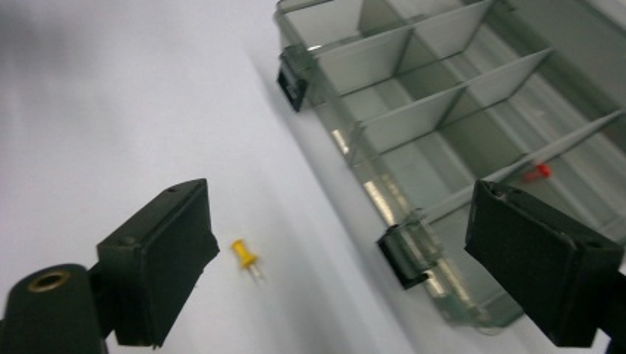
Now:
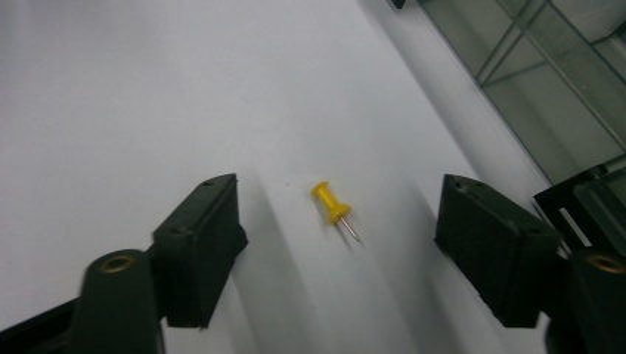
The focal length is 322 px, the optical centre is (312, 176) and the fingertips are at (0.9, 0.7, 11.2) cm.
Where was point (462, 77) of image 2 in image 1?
[339, 161]
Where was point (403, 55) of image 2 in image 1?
[300, 145]
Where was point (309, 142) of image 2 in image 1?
[231, 210]
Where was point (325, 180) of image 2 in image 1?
[242, 238]
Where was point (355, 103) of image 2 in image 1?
[265, 181]
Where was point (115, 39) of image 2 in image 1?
[88, 129]
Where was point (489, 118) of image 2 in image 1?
[356, 189]
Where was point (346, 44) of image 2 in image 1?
[260, 138]
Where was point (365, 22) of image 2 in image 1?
[274, 121]
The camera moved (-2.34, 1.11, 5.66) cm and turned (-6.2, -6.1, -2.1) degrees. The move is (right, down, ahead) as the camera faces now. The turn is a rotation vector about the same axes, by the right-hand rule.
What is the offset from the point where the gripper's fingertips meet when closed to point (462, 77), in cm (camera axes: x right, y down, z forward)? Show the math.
Match in image 1: (339, 161)
Lens distortion: small
Corrected for the turn = (339, 161) rotated by (6.2, 6.1, 2.1) degrees = (376, 127)
Shift in x = 376 − 462 = -86 px
Pixels from centre = 376 − 312 = 64 px
Depth = (focal length × move right − pixels from centre × move ahead) / shift = (322 × (-2.34) − 64 × 5.66) / (-86) = (-753.48 − 362.24) / (-86) = -1115.72 / (-86) = 13.0 cm
Right of the camera = (x − centre x) × depth / focal length = (462 − 312) × 13.0 / 322 = 6.1 cm
Down from the camera = (y − centre y) × depth / focal length = (77 − 176) × 13.0 / 322 = -4.0 cm
Offset = (right, down, depth) − fingertips = (6.1, -4.0, 13.0) − (0.9, 0.7, 11.2) = (5.2, -4.7, 1.8) cm
Between the fingers? no
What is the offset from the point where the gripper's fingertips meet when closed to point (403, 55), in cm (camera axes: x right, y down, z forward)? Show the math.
Match in image 1: (300, 145)
Lens distortion: small
Corrected for the turn = (300, 145) rotated by (6.2, 6.1, 2.1) degrees = (336, 109)
Shift in x = 336 − 403 = -67 px
Pixels from centre = 336 − 312 = 24 px
Depth = (focal length × move right − pixels from centre × move ahead) / shift = (322 × (-2.34) − 24 × 5.66) / (-67) = (-753.48 − 135.84) / (-67) = -889.32 / (-67) = 13.3 cm
Right of the camera = (x − centre x) × depth / focal length = (403 − 312) × 13.3 / 322 = 3.8 cm
Down from the camera = (y − centre y) × depth / focal length = (55 − 176) × 13.3 / 322 = -5.0 cm
Offset = (right, down, depth) − fingertips = (3.8, -5.0, 13.3) − (0.9, 0.7, 11.2) = (2.9, -5.7, 2.1) cm
Between the fingers? no
